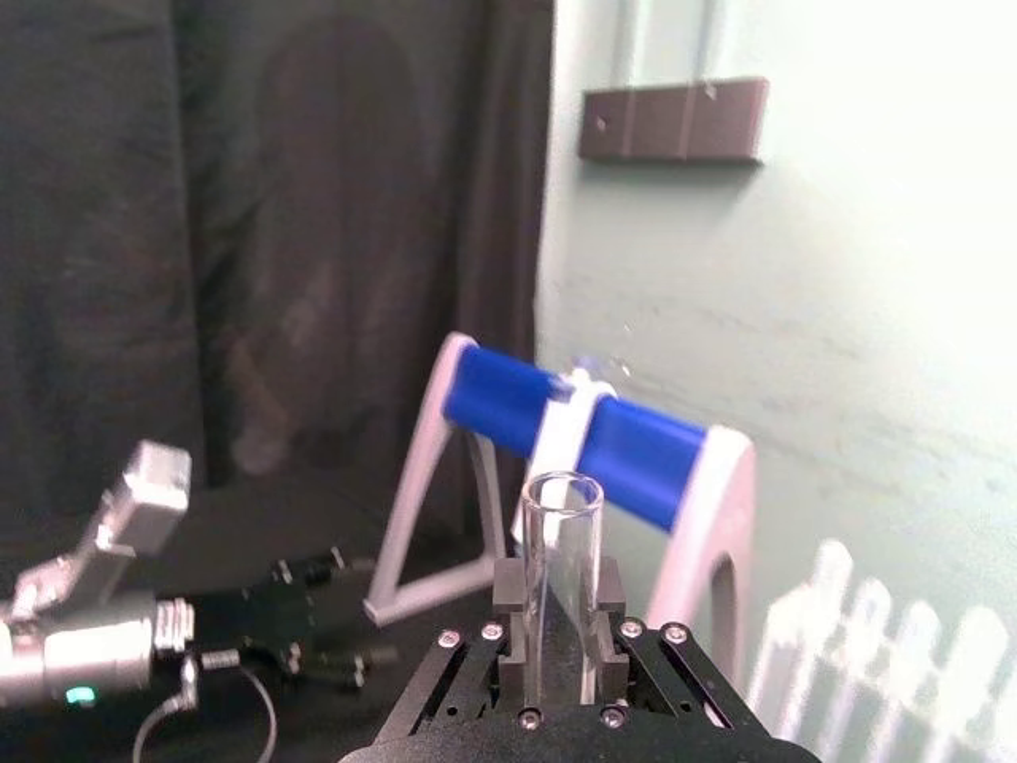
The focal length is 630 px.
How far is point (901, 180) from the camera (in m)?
0.628
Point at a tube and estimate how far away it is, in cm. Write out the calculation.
Pixel: (556, 515)
Endpoints: (526, 589), (596, 589)
Apparent size = 596 - 526 = 70 px
Real size ≈ 1.5 cm
Depth = focal length * real size / apparent size = 630 * 1.5 / 70 = 13.5 cm
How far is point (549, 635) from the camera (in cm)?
13.8
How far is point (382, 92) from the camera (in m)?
0.780
